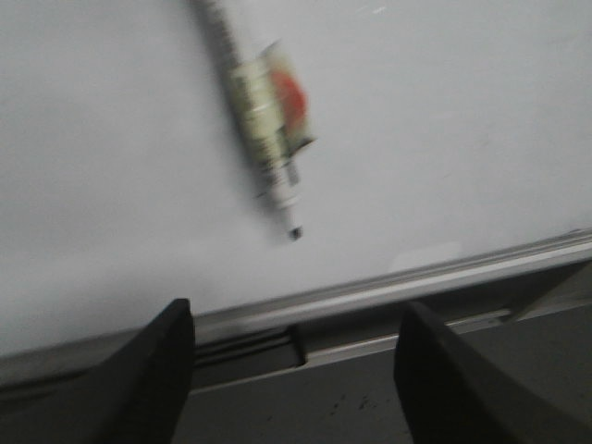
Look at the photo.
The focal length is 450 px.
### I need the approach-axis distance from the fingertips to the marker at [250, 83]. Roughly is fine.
Around 78 millimetres forward.

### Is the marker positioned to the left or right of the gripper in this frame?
Left.

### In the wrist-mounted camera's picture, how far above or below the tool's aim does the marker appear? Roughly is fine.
54 millimetres up relative to the gripper axis.

